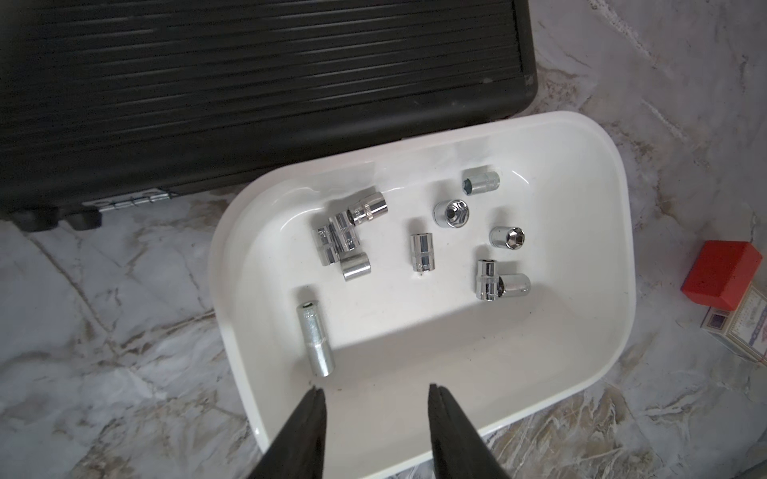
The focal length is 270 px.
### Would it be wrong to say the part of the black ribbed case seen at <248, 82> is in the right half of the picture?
yes

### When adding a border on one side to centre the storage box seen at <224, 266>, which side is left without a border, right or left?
right

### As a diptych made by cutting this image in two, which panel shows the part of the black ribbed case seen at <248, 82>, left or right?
left

